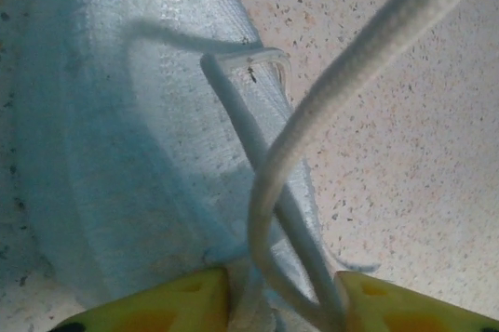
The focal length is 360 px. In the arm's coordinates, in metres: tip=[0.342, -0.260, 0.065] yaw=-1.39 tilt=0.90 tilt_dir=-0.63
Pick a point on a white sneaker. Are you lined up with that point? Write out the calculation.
White sneaker: at (137, 173)
Going straight down, the gripper lands at: (281, 289)
Offset right in the picture ≈ -0.033 m
Offset up in the picture ≈ 0.029 m
Picture right, in the arm's axes = (cos(yaw), sin(yaw)) = (cos(-1.39), sin(-1.39)) = (0.180, -0.984)
Picture up, in the arm's axes = (-sin(yaw), cos(yaw)) = (0.984, 0.180)
Move = offset right · picture right + offset up · picture up = -0.033 · (0.180, -0.984) + 0.029 · (0.984, 0.180) = (0.023, 0.038) m
Goal = tip + move = (0.342, -0.260) + (0.023, 0.038) = (0.365, -0.222) m
Length of the move = √(0.023² + 0.038²) = 0.044 m
Lined up (within 0.02 m)? 0.044 ≥ 0.02, so no
